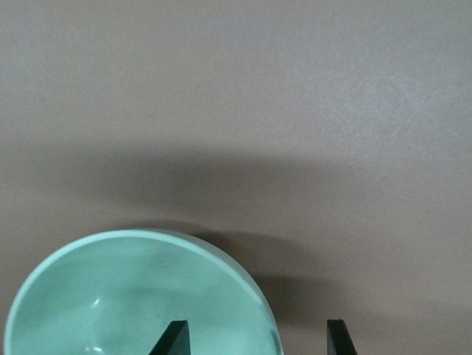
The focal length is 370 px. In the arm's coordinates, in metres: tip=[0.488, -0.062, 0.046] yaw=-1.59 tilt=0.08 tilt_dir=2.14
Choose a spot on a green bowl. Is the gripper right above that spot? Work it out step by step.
Green bowl: pixel (95, 306)
Going straight down, the gripper lands at: (269, 290)
Offset right in the picture ≈ -0.102 m
Offset up in the picture ≈ -0.009 m
Picture right, in the arm's axes = (cos(yaw), sin(yaw)) = (cos(-1.59), sin(-1.59)) = (-0.019, -1.000)
Picture up, in the arm's axes = (-sin(yaw), cos(yaw)) = (1.000, -0.019)
Move = offset right × picture right + offset up × picture up = -0.102 × (-0.019, -1.000) + (-0.009) × (1.000, -0.019) = (-0.007, 0.102) m
Target = tip + move = (0.488, -0.062) + (-0.007, 0.102) = (0.481, 0.040) m
Length of the move = √((-0.007)² + 0.102²) = 0.102 m
Lined up (within 0.02 m)? 0.102 ≥ 0.02, so no
